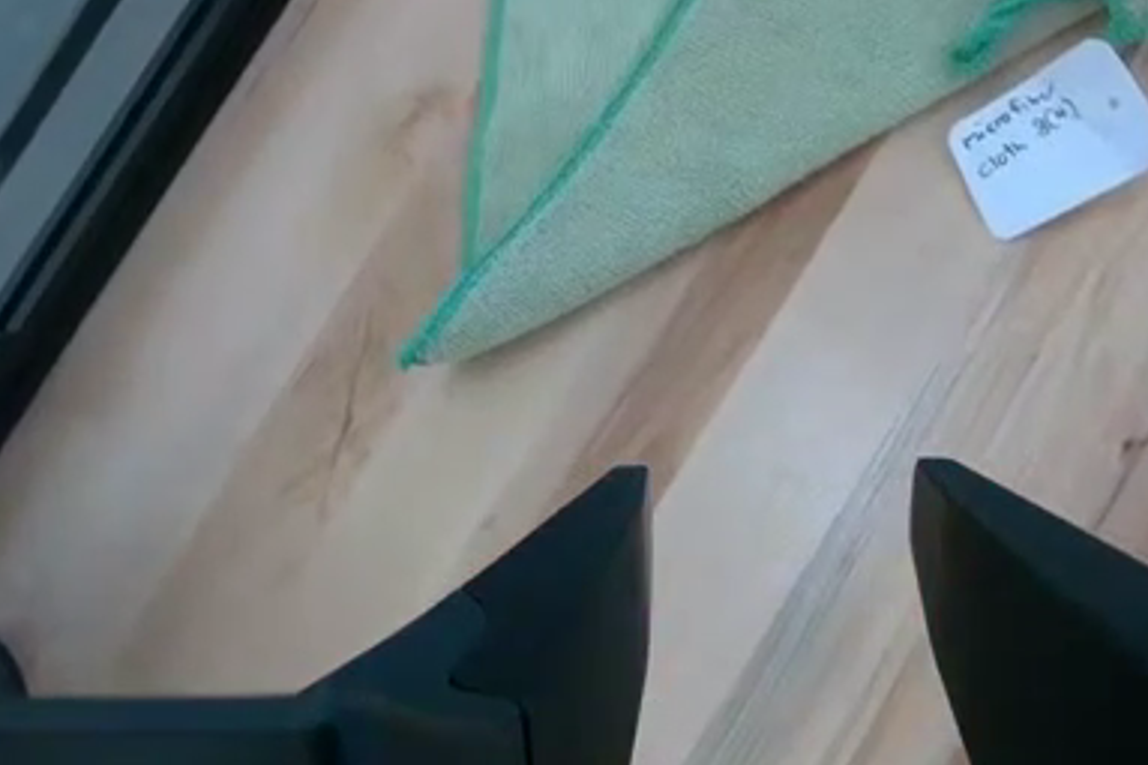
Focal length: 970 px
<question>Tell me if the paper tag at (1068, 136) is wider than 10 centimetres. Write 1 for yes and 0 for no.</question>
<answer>0</answer>
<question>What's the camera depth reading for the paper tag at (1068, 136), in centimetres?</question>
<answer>25.8 centimetres</answer>
